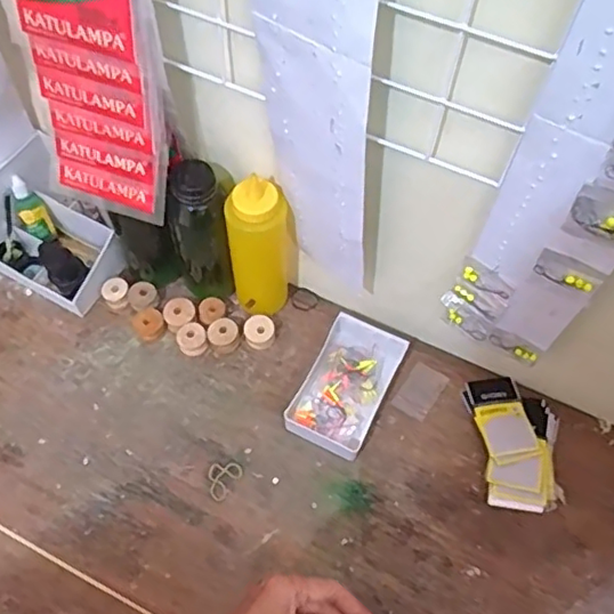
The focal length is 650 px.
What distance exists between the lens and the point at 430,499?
2.122 feet

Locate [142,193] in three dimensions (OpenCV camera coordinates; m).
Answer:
(-0.153, -0.105, 0.598)

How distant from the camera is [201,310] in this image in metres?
0.719

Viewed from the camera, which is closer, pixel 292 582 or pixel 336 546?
pixel 292 582

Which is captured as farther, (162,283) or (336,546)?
(162,283)

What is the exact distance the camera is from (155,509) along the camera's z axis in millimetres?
641

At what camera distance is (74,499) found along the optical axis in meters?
0.646

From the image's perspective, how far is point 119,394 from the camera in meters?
0.701

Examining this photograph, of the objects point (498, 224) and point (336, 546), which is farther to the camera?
point (336, 546)

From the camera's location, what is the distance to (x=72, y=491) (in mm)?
650

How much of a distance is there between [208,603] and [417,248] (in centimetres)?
38.5

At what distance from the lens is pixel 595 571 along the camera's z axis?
24.30 inches

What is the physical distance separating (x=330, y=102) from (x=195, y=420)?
1.227 ft

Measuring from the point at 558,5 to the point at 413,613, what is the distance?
516 millimetres

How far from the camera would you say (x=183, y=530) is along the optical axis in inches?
24.88

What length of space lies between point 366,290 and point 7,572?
0.447 metres

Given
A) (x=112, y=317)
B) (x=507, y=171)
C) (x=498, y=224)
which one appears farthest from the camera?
(x=112, y=317)

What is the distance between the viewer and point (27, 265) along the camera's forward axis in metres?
0.760

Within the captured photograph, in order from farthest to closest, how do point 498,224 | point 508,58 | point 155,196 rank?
point 155,196, point 498,224, point 508,58

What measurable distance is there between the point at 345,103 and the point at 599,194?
0.594 feet

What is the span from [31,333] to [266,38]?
0.450m

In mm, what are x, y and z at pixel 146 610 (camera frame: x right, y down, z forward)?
(-149, 281, 599)

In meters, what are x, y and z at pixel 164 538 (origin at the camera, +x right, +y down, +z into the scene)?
(-0.138, 0.225, 0.629)
